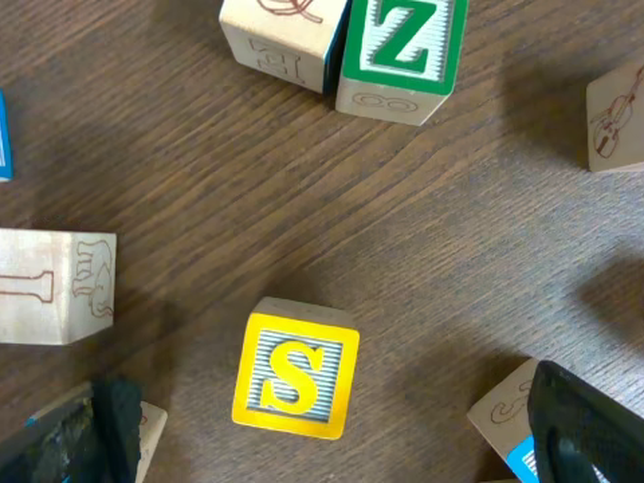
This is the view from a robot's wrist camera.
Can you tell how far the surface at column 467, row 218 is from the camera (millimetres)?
Estimated at 152 mm.
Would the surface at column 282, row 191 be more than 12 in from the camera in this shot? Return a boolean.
false
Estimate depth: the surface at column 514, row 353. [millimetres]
It's 151 mm away.
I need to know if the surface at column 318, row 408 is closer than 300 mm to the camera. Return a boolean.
true
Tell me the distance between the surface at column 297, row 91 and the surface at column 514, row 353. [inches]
~4.7 in
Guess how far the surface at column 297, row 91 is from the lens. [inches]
The surface at column 297, row 91 sits about 6.0 in away.
